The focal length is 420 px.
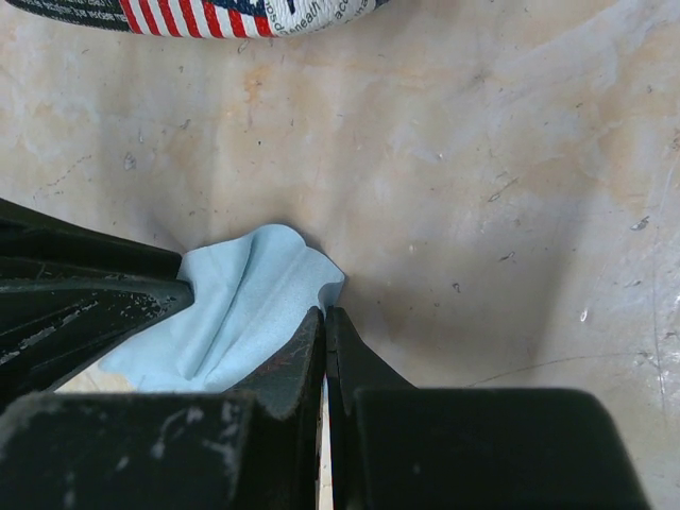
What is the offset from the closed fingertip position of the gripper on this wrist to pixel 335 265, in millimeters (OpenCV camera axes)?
(2, -18, 0)

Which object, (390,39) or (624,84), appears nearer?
(624,84)

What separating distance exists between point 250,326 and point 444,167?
0.097m

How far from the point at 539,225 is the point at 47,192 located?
10.29 inches

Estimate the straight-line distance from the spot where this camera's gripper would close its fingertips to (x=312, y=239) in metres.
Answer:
0.028

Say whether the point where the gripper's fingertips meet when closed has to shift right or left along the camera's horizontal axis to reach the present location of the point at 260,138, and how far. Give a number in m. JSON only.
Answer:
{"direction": "left", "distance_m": 0.026}

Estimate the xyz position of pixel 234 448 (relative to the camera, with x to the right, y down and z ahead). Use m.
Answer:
(-0.008, 0.014, 0.031)

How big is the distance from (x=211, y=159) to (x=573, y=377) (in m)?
0.151

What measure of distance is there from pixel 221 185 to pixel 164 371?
9.7 centimetres

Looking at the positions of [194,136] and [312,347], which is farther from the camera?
[194,136]

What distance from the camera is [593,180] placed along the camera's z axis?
107mm

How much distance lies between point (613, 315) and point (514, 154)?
0.165ft

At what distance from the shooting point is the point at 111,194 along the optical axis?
0.210m

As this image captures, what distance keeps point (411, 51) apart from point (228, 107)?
76 millimetres

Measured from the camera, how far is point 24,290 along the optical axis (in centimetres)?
13.4

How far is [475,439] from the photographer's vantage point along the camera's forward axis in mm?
32

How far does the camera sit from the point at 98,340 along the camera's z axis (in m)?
0.164

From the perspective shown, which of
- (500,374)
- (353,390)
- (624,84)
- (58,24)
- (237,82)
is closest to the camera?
(353,390)

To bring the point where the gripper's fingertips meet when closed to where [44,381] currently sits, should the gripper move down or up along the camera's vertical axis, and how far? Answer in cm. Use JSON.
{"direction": "down", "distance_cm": 2.6}

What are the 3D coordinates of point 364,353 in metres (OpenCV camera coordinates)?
(0.006, 0.023, 0.099)

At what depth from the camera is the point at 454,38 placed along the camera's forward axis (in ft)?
0.391

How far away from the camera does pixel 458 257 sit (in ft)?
0.419

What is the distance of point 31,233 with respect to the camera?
14.5 centimetres

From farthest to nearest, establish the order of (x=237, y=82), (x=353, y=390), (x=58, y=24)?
1. (x=58, y=24)
2. (x=237, y=82)
3. (x=353, y=390)

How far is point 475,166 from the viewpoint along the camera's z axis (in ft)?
0.398

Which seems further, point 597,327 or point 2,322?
point 2,322

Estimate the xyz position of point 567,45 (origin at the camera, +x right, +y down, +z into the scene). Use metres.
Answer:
(0.059, -0.055, 0.106)
